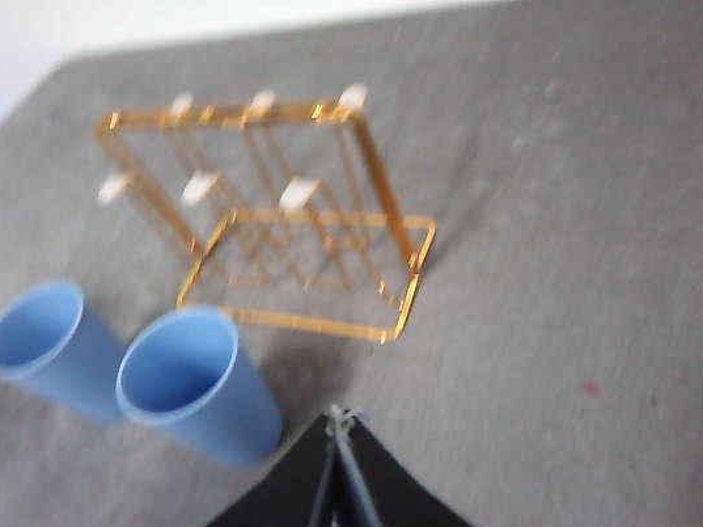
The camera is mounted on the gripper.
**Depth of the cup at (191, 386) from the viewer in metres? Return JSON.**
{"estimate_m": 0.430}

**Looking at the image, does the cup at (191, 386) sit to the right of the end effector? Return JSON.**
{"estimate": false}

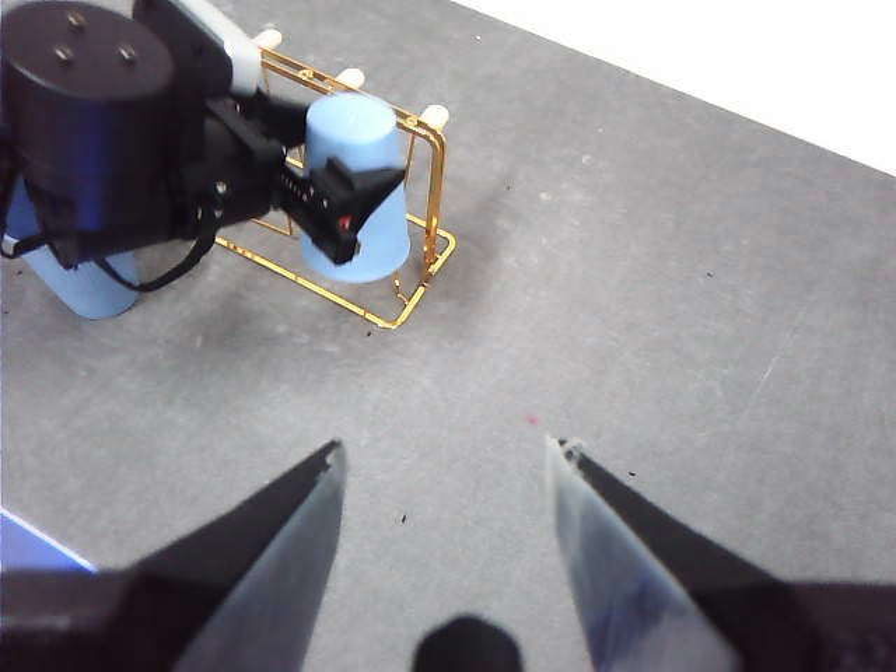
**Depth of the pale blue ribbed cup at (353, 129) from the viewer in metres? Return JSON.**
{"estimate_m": 0.345}

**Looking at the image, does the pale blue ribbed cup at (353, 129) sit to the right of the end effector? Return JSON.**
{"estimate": false}

